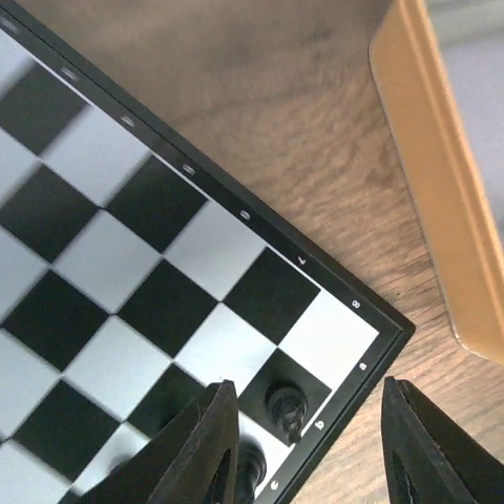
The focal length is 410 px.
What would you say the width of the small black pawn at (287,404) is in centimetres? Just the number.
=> 2
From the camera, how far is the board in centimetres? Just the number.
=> 17
